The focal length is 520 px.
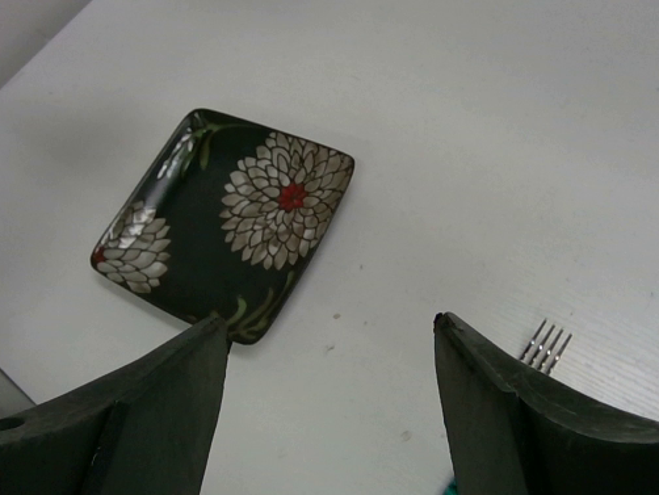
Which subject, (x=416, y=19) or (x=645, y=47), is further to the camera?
(x=416, y=19)

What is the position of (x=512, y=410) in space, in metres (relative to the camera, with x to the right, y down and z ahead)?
(0.028, 0.025, 0.079)

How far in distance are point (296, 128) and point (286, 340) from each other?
0.215 meters

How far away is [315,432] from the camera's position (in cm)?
38.9

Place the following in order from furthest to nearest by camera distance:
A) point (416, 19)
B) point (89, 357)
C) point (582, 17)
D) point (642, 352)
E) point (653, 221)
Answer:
point (416, 19) → point (582, 17) → point (89, 357) → point (653, 221) → point (642, 352)

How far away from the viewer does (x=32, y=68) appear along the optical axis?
64.8cm

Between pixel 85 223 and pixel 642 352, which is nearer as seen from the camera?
pixel 642 352

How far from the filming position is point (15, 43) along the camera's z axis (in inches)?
25.92

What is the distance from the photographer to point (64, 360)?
46.3cm

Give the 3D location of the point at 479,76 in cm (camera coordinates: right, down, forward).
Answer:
(14.5, -16.4, 49.6)

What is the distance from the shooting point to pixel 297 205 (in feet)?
1.534

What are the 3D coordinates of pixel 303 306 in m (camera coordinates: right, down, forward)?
(-0.021, 0.050, 0.435)

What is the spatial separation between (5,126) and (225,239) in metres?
0.343

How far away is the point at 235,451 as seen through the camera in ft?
1.299

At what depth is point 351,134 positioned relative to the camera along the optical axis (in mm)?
500

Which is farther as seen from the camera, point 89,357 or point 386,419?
point 89,357

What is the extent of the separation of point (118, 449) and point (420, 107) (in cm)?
46.3

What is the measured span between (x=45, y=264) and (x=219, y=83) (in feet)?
0.844

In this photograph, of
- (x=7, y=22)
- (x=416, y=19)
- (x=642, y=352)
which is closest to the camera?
(x=642, y=352)

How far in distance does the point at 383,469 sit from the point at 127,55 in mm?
538

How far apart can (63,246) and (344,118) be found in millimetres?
304

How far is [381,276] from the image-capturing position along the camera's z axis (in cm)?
43.2

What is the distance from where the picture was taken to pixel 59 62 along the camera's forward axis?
2.110ft
